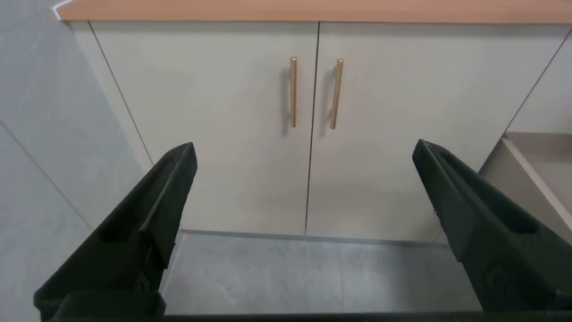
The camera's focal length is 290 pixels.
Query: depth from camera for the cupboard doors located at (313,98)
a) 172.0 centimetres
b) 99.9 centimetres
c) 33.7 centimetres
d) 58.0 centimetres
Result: d
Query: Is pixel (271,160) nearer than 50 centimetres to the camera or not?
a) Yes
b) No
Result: b
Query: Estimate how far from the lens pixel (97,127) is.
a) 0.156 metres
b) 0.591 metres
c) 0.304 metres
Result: b
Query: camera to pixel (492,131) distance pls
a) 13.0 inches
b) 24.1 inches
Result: b
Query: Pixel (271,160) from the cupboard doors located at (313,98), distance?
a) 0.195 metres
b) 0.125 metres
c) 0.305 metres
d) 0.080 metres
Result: a
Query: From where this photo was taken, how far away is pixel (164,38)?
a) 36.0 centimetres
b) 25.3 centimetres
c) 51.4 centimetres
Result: c
